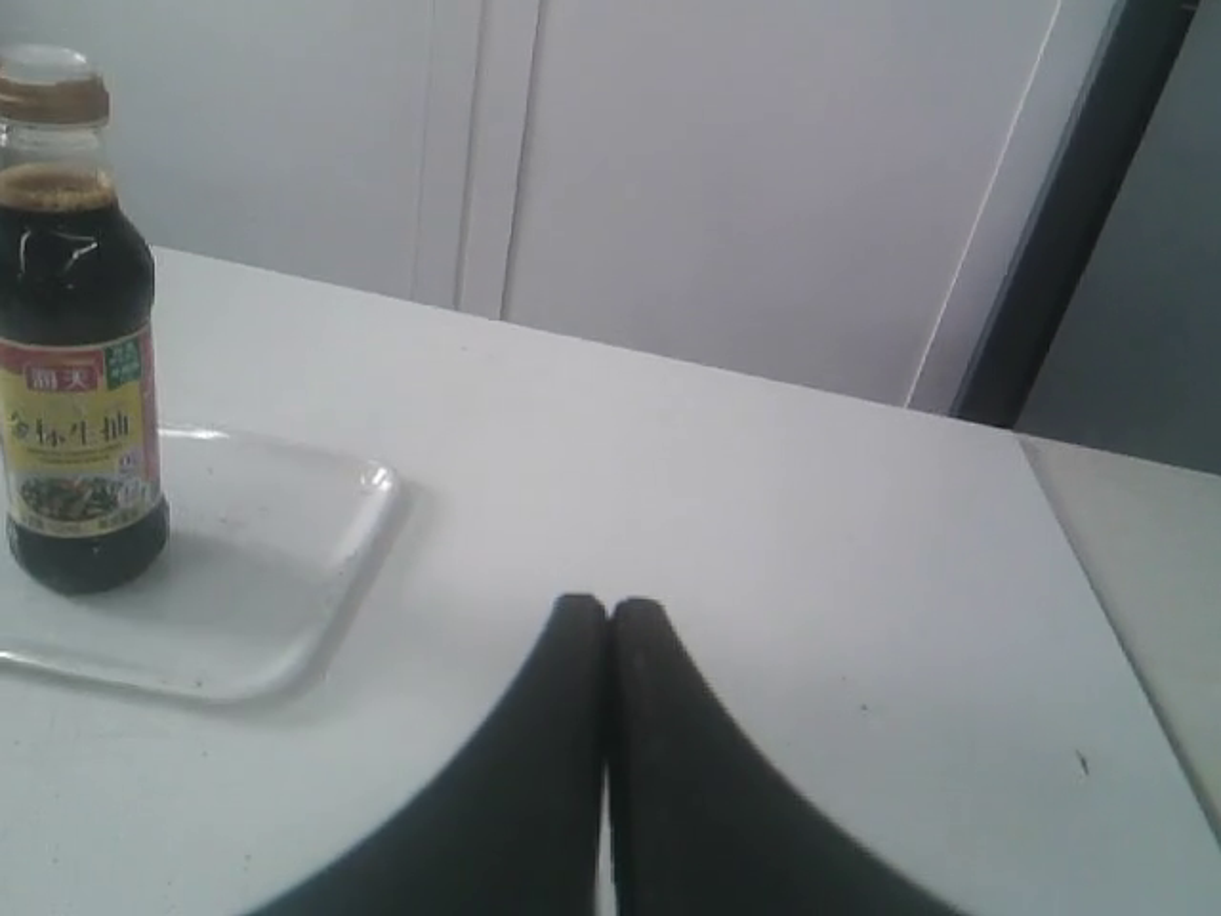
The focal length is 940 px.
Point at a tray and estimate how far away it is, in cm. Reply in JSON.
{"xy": [281, 529], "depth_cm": 50.5}
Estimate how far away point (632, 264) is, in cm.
108.2
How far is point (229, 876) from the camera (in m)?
0.336
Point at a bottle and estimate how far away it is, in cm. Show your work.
Location: (79, 392)
Edges: (59, 48), (90, 591)
Apparent size = sqrt((90 - 59)**2 + (591 - 48)**2) = 544 px
Real size ~ 23.6 cm
Depth = focal length * real size / apparent size = 940 * 23.6 / 544 = 40.8 cm
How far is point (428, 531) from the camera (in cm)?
52.3
